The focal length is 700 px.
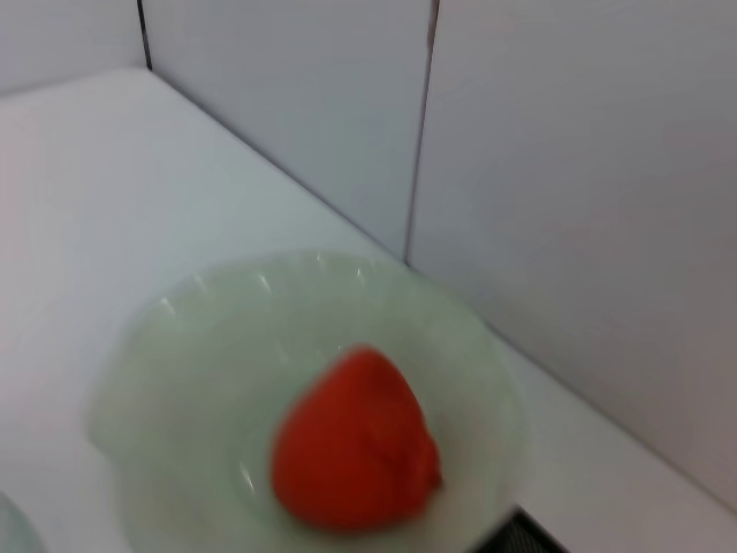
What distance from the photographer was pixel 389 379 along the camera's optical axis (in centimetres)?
37.1

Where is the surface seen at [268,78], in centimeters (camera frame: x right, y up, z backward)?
(-9.0, 16.6, -58.3)

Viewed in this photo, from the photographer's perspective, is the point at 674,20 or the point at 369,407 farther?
the point at 369,407

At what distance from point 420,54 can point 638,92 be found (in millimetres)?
148

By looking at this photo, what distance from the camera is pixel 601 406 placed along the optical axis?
0.43 m

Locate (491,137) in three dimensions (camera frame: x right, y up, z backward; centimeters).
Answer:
(6.8, 8.3, -41.1)

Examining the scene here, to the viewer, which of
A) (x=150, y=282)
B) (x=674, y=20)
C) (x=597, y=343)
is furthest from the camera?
(x=150, y=282)

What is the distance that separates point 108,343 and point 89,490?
109 millimetres

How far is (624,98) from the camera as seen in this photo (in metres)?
0.33

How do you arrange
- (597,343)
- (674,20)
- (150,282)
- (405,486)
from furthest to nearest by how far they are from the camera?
1. (150,282)
2. (597,343)
3. (405,486)
4. (674,20)

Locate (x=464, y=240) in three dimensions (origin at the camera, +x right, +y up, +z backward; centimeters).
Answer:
(5.9, 2.6, -46.8)

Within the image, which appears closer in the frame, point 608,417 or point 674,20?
point 674,20

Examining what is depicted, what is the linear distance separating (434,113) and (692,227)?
0.17 metres

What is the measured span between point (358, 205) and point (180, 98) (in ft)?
0.88

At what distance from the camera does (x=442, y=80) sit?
0.42m

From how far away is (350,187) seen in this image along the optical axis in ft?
1.81

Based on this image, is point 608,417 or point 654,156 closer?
point 654,156

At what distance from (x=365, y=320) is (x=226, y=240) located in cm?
16.6

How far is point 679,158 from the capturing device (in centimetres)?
32.5

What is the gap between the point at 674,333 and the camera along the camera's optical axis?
370 millimetres

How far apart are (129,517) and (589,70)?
327 mm

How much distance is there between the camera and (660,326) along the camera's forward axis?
37.5 centimetres

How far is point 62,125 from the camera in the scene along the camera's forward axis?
2.156 ft
